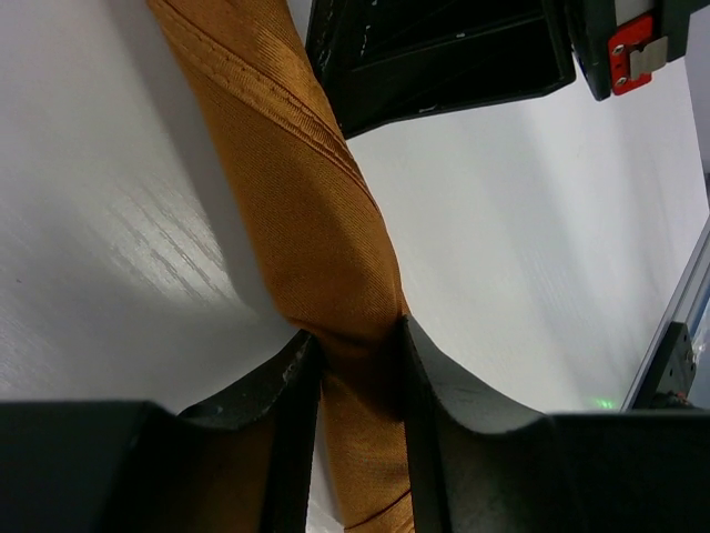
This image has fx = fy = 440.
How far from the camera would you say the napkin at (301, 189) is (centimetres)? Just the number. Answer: 11.8
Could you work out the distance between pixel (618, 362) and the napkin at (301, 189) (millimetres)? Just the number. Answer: 306
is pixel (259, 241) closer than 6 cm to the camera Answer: no
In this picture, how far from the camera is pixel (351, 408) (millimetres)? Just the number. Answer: 134
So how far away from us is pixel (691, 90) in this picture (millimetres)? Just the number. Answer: 399
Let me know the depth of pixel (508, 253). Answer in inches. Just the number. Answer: 8.8
